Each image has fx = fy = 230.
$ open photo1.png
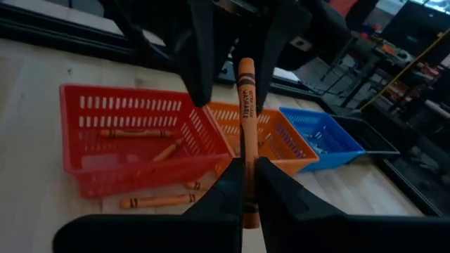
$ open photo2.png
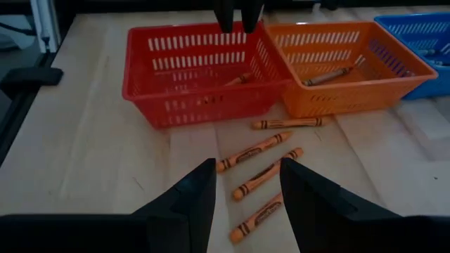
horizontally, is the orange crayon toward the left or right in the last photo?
right
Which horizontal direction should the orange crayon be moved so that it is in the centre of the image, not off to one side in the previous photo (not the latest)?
right
